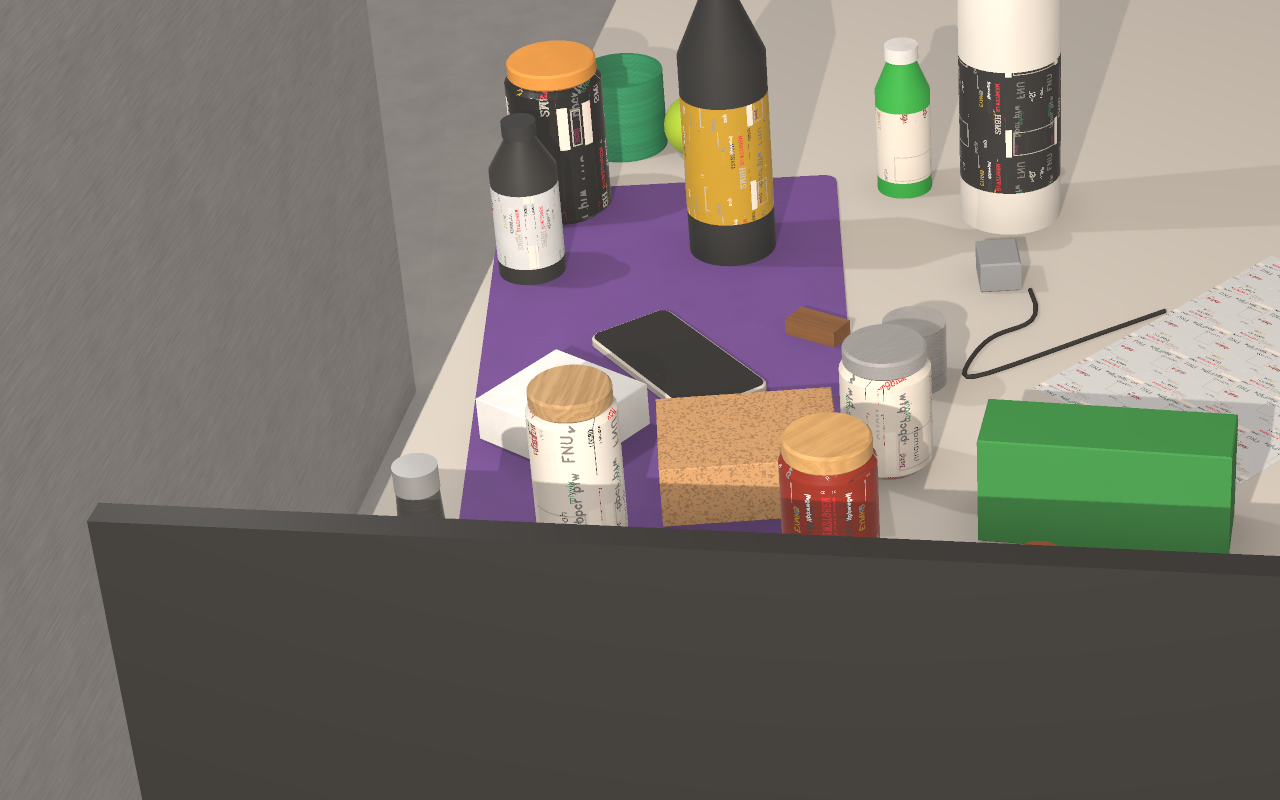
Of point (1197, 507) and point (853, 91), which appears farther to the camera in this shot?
point (853, 91)

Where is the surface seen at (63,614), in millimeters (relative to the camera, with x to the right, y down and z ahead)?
(-499, 186, 2569)

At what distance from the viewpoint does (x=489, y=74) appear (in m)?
4.450

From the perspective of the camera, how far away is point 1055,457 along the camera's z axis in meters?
2.139

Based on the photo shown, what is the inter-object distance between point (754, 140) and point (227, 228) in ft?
2.176

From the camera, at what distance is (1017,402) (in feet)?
7.183

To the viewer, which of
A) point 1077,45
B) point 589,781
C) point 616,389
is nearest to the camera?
point 589,781

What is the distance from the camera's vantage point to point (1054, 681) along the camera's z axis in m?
1.669

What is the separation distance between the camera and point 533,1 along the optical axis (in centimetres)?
467.5

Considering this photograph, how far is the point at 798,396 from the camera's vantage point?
228.6 centimetres

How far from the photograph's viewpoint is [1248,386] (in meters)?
2.352

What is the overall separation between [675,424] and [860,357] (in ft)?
0.499

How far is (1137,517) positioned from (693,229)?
23.06 inches

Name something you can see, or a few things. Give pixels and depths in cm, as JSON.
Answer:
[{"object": "block", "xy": [817, 326], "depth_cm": 245.1}]

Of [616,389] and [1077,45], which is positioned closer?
[616,389]

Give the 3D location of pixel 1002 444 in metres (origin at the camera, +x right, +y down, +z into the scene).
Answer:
(0.262, 0.032, 2.144)

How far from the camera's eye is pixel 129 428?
2.707 meters

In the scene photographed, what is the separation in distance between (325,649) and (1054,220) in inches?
41.87
